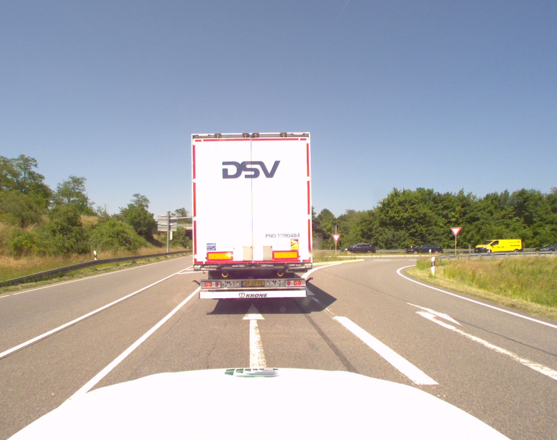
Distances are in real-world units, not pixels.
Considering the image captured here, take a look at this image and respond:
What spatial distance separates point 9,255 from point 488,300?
85.7ft

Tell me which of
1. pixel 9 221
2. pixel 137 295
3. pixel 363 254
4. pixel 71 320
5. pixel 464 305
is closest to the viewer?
pixel 71 320

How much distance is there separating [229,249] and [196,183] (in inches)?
64.2

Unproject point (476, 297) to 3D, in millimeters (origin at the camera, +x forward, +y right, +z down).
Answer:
(10395, 5882, 2337)

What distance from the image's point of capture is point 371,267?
23.4 m

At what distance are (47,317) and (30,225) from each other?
24839 millimetres

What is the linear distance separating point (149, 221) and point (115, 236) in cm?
3755

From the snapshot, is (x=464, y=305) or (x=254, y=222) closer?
(x=254, y=222)

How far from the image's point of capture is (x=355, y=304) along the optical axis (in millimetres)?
8362

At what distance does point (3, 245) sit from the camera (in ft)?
68.0

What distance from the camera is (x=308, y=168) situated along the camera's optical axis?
24.3 ft

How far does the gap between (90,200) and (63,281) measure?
6893cm

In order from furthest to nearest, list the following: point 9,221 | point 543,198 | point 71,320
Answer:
point 543,198 > point 9,221 > point 71,320

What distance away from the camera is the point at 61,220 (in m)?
26.5

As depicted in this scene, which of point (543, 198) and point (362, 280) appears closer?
point (362, 280)

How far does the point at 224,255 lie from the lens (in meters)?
6.95

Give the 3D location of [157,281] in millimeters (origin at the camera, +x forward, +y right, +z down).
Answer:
(13783, -5363, 2652)

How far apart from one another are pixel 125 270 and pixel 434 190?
5080cm

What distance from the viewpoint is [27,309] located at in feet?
24.9

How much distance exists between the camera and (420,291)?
37.2 ft

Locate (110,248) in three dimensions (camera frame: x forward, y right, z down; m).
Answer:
(31.91, -17.28, 2.92)

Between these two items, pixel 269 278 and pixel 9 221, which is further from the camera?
pixel 9 221

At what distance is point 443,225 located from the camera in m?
54.2
